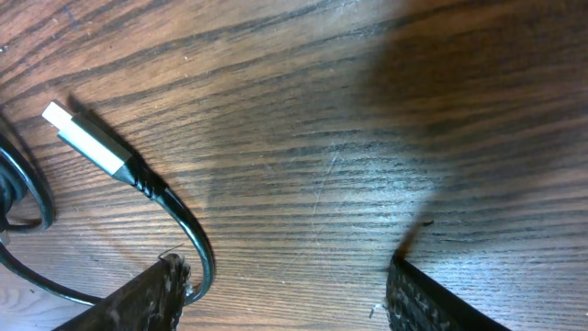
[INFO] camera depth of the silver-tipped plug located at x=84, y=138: 10 cm.
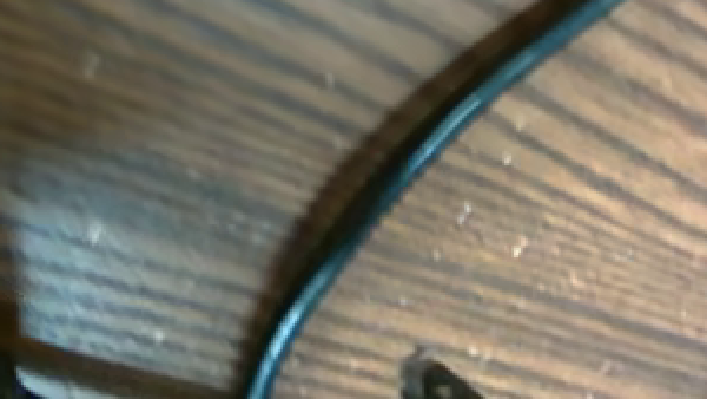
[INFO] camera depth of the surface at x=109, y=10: 8 cm.
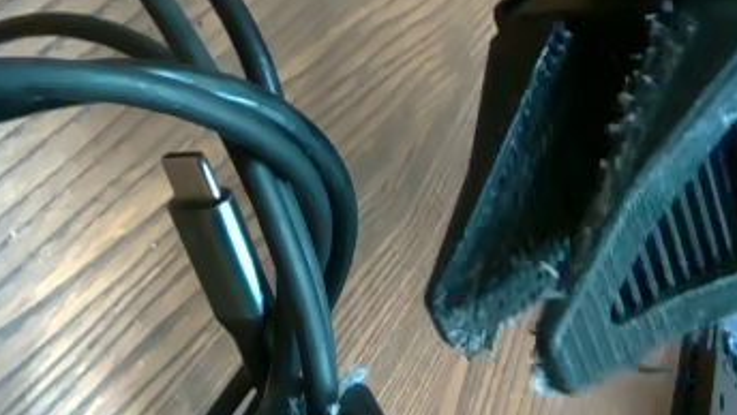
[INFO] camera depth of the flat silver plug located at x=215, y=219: 10 cm.
